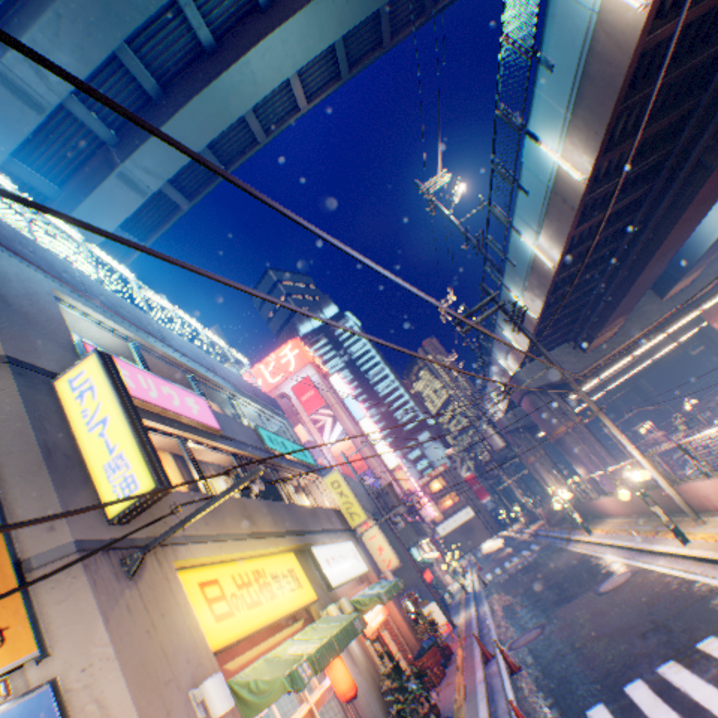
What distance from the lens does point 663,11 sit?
35.9 feet

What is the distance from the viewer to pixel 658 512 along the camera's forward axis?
14.0 meters

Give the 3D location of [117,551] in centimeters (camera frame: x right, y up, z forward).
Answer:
(-320, -255, 590)

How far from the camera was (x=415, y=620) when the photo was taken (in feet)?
62.7

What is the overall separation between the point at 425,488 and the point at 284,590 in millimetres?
69447

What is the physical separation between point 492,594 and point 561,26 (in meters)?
24.4

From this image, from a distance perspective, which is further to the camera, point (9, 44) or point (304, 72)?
point (304, 72)

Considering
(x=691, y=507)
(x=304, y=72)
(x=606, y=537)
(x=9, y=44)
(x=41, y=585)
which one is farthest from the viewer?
(x=304, y=72)

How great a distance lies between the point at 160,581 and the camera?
20.7 ft

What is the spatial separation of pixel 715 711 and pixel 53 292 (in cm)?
1272

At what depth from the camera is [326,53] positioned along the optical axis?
2429cm

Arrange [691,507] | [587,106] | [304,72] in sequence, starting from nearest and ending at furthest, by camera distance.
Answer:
[587,106]
[691,507]
[304,72]

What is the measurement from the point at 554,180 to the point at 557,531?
78.3 feet

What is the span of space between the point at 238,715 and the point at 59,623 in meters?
2.78

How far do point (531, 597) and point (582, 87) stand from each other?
17744 millimetres

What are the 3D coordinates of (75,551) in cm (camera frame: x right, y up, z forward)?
(-339, -230, 528)

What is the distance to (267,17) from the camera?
20.6 meters

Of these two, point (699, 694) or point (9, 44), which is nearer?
point (9, 44)

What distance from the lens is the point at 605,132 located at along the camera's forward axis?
1300 cm

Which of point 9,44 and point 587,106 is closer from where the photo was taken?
point 9,44

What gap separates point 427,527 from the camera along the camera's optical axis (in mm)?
41434

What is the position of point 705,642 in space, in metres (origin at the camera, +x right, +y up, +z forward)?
(5.98, -4.98, 8.58)

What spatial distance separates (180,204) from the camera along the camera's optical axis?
25432 millimetres
